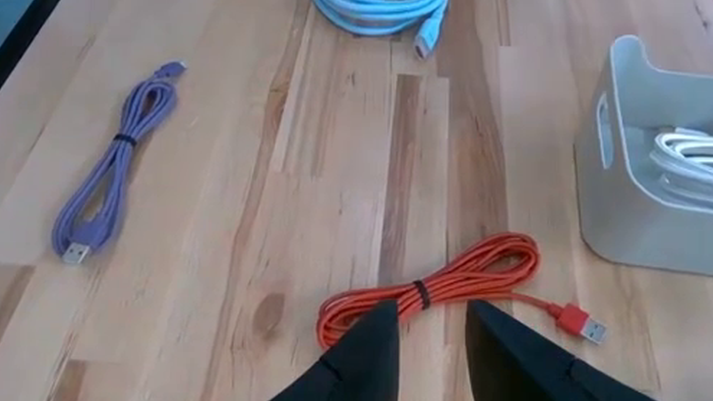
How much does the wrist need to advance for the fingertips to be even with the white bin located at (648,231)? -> The white bin located at (648,231): 16.2 centimeters.
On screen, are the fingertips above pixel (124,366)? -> Yes.
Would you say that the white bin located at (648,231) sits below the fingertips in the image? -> No.
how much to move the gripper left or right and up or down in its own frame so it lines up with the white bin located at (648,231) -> It's 14.0 centimeters to the right and 3.7 centimeters down.
